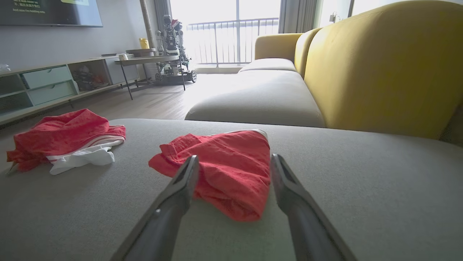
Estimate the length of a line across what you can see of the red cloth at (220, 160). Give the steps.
Real span ~ 16.3 cm
Endpoints: (180, 136), (268, 189)
Span in pixels = sqrt((268 - 180)**2 + (189 - 136)**2) = 103 px
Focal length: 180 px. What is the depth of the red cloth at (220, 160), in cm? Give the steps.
Depth = focal length * real span / span in pixels = 180 * 16.3 / 103 = 28.5 cm
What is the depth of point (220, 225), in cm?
22.8
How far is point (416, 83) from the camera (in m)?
0.457
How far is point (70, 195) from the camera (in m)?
0.289
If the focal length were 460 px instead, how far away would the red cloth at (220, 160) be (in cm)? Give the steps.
Depth = focal length * real span / span in pixels = 460 * 16.3 / 103 = 72.8 cm
